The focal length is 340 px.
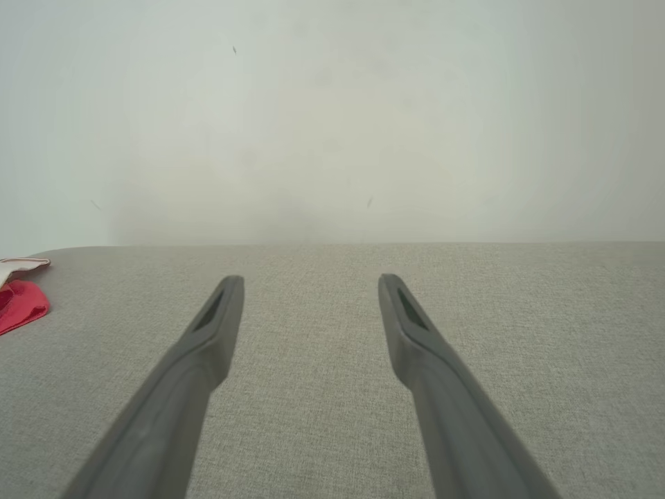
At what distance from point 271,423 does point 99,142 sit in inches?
24.42

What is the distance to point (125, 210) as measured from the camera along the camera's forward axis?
643mm

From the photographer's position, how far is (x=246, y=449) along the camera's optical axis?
0.185 m

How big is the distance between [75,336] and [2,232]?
743 millimetres

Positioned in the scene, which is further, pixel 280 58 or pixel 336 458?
pixel 280 58

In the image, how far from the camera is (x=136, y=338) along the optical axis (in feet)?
0.900

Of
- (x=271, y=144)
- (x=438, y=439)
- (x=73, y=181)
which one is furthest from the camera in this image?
(x=73, y=181)

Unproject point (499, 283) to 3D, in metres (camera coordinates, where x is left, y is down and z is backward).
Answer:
(-0.143, 0.029, -0.293)

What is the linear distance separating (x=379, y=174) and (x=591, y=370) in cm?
36.4

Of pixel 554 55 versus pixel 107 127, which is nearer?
pixel 554 55

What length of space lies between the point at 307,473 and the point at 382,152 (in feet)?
1.364

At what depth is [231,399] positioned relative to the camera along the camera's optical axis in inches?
8.42

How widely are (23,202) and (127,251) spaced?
461 millimetres

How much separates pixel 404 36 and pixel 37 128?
674 millimetres

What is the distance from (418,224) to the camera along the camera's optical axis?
0.530 meters

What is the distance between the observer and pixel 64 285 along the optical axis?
1.259 feet

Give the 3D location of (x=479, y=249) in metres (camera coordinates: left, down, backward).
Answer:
(-0.156, 0.000, -0.365)

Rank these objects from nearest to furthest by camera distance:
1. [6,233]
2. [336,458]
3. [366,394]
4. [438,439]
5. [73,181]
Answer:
[438,439] → [336,458] → [366,394] → [73,181] → [6,233]

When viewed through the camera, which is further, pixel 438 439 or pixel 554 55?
pixel 554 55

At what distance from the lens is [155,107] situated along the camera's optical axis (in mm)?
534

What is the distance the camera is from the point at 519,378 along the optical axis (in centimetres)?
20.6

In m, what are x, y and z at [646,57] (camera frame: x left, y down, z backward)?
(-0.354, -0.217, -0.372)

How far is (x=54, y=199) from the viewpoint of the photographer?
67.4 centimetres
